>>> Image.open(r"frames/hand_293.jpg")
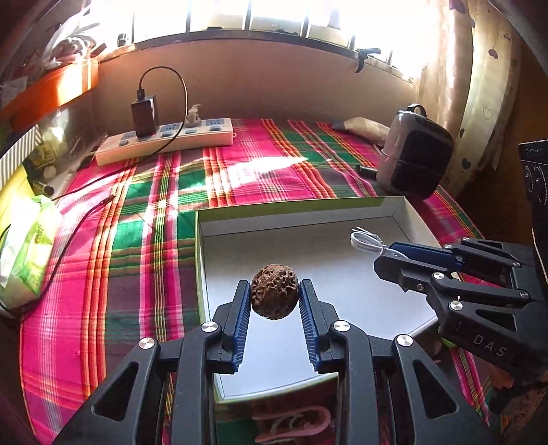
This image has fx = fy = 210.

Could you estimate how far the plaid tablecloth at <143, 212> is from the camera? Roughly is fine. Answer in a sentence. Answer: From the lens, the plaid tablecloth at <143, 212> is about 207 mm away.
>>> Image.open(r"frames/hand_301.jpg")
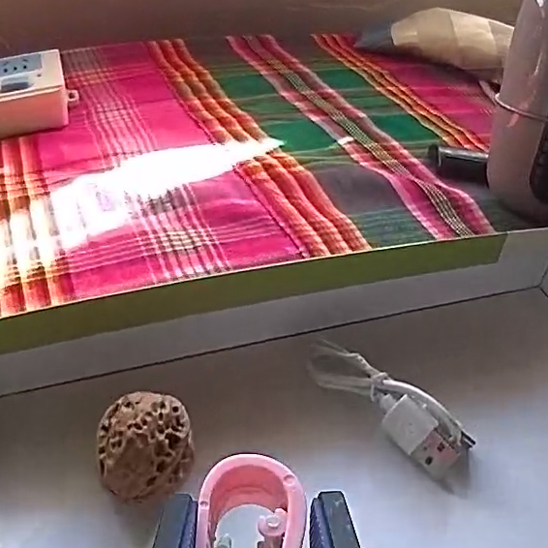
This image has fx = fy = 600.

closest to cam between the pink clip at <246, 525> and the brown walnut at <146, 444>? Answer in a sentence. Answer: When the pink clip at <246, 525> and the brown walnut at <146, 444> are compared by distance to the camera, the closer is the pink clip.
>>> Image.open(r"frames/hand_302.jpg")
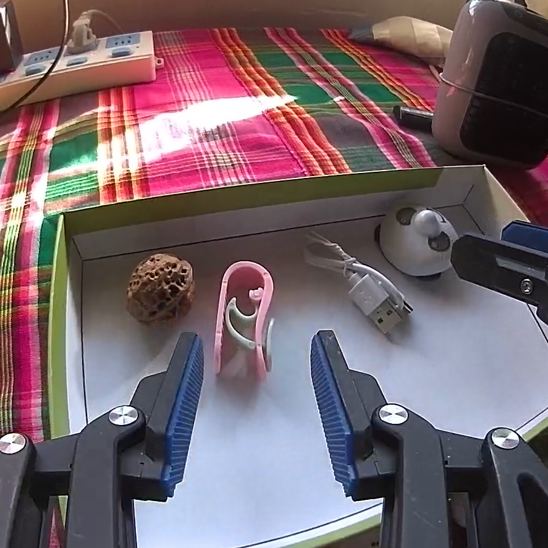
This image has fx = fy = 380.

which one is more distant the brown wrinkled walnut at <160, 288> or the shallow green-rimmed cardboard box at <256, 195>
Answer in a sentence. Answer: Between the brown wrinkled walnut at <160, 288> and the shallow green-rimmed cardboard box at <256, 195>, the one lying at greater depth is the shallow green-rimmed cardboard box.
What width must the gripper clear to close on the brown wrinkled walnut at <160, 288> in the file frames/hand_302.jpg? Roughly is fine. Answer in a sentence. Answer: The brown wrinkled walnut at <160, 288> in the file frames/hand_302.jpg is roughly 27 mm across.
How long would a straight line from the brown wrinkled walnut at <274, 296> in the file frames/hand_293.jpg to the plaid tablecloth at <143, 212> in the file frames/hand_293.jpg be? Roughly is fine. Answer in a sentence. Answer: The plaid tablecloth at <143, 212> in the file frames/hand_293.jpg lies at a distance from the brown wrinkled walnut at <274, 296> in the file frames/hand_293.jpg of about 187 mm.
